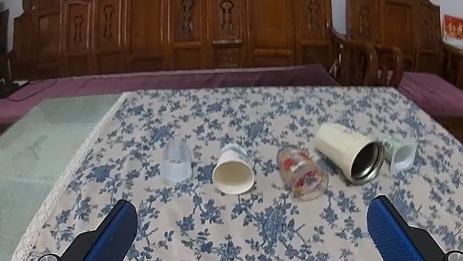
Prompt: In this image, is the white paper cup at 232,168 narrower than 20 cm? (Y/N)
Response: Y

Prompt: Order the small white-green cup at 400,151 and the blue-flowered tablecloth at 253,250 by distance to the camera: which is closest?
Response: The blue-flowered tablecloth is the nearer one.

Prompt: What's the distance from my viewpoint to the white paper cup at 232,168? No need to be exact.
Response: About 48 cm from the camera.

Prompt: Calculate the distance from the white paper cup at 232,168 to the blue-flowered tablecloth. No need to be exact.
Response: I'd say 15 cm.

